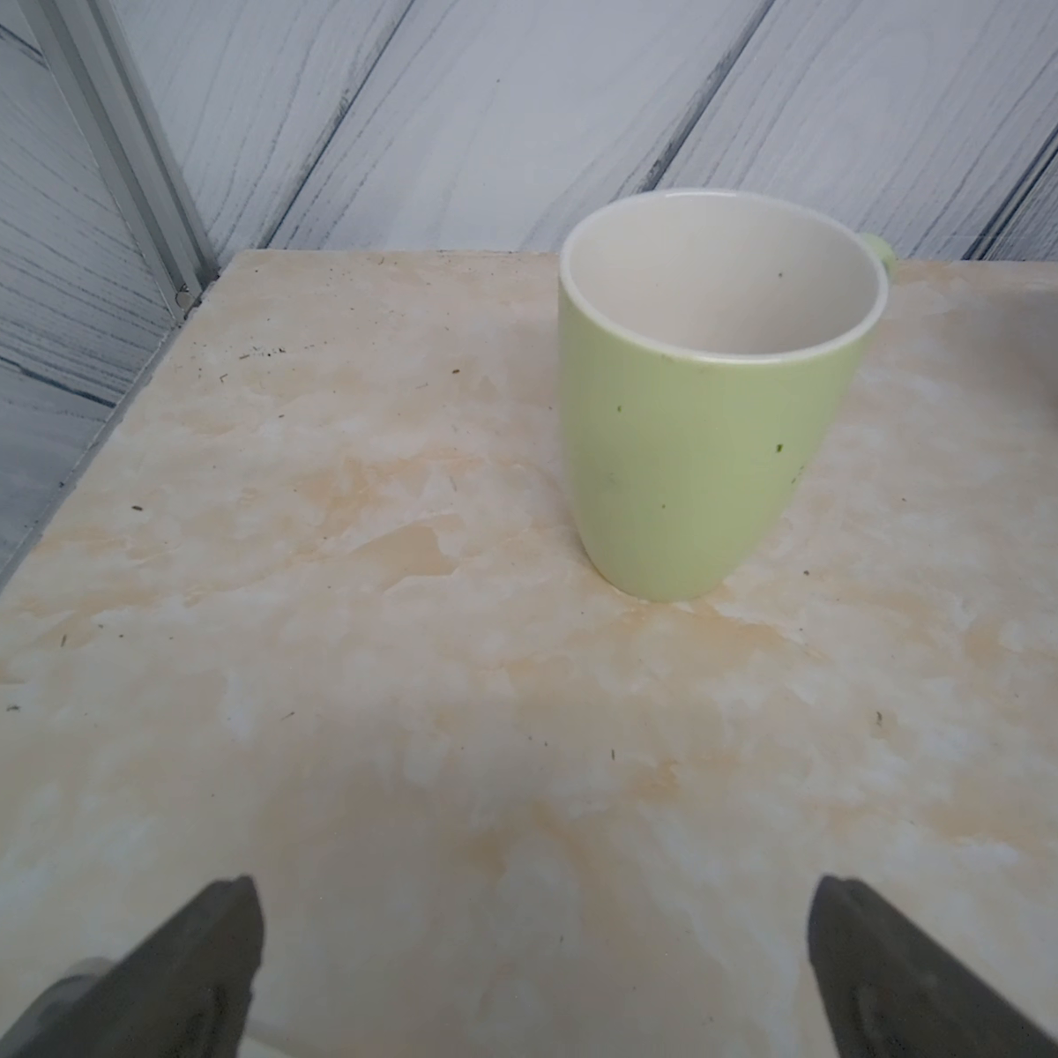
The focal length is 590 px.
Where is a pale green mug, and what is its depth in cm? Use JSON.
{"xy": [722, 292], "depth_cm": 18.6}
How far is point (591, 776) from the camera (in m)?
0.176
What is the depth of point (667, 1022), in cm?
14.2
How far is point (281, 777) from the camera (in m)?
0.177
